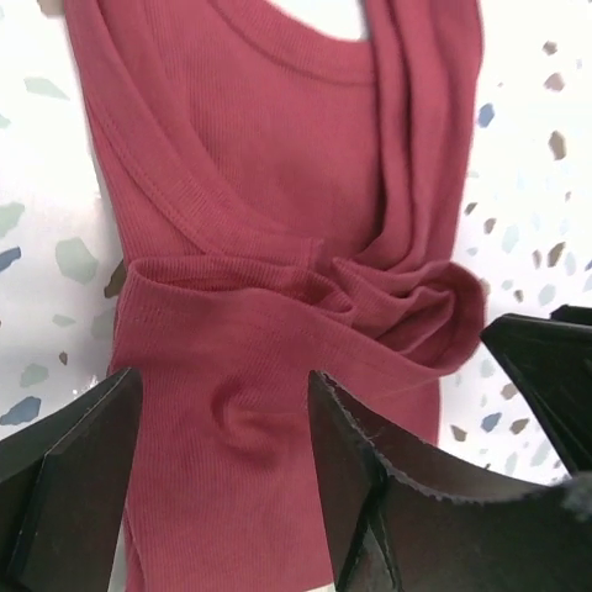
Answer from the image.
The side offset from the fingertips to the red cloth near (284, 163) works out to 24 mm right.
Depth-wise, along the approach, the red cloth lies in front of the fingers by 106 mm.
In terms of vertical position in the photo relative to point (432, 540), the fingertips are further up.
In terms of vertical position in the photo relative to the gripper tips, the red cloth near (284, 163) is further up.
